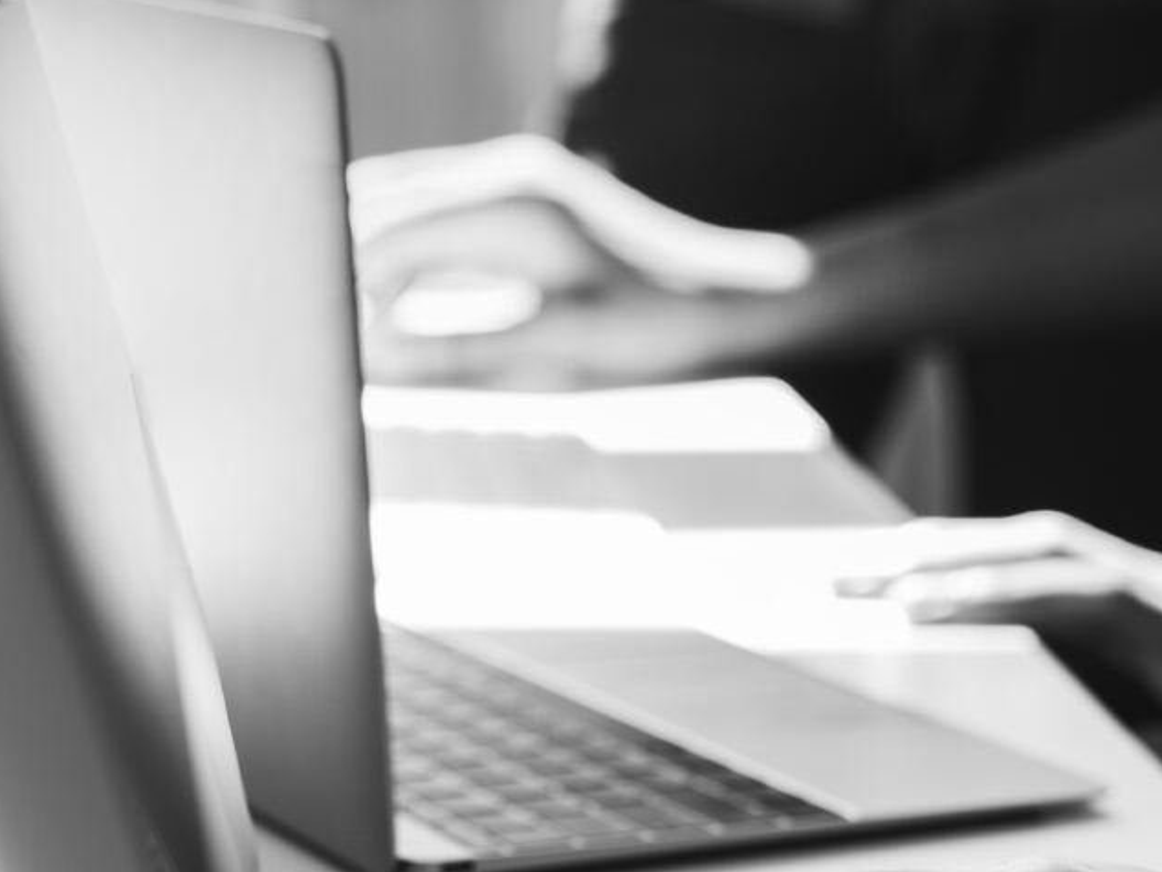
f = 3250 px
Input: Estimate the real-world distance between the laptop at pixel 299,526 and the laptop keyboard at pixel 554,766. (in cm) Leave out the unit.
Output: 13.3
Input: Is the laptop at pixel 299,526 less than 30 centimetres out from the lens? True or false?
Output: false
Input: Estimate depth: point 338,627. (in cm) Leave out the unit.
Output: 75.4
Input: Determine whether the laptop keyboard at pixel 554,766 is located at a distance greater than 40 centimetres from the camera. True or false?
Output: true
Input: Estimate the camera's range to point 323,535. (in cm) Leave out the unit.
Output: 74.4
